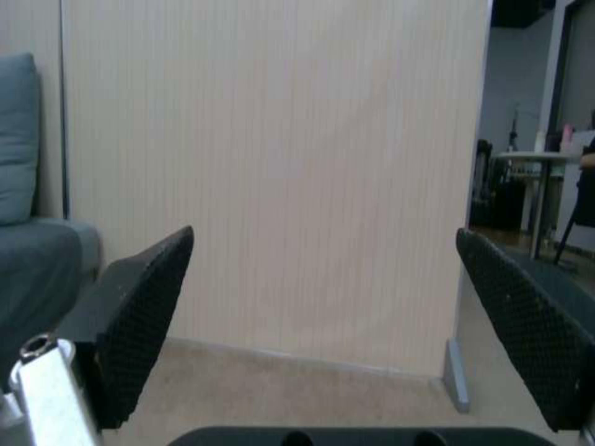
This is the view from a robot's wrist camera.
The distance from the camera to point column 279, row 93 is 906 millimeters.
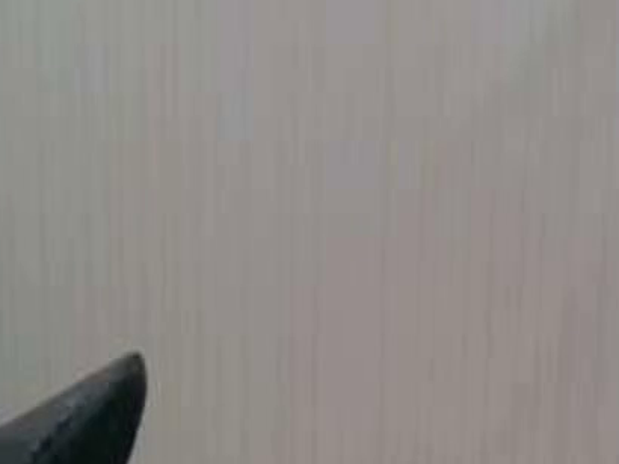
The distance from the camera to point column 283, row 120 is 978 millimeters.
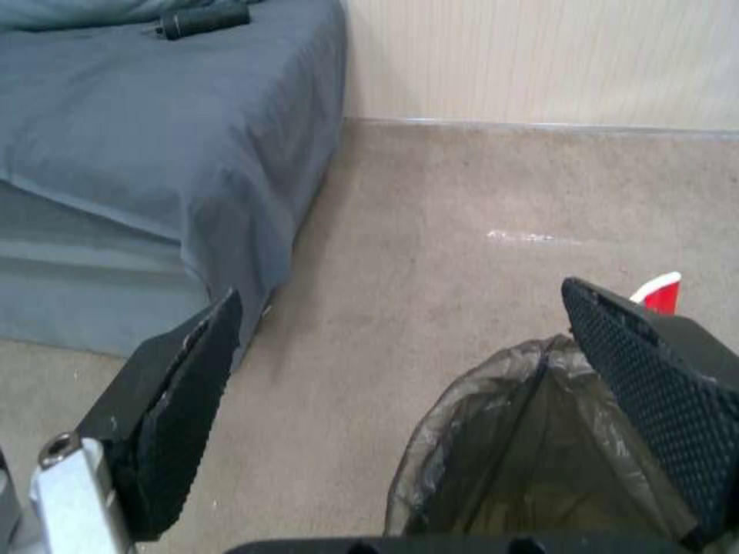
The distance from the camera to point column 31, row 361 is 655 millimeters.
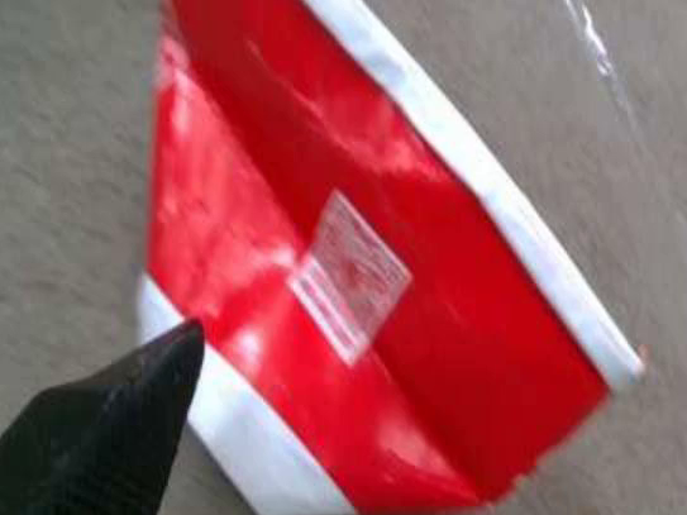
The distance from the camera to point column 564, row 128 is 313 millimeters.
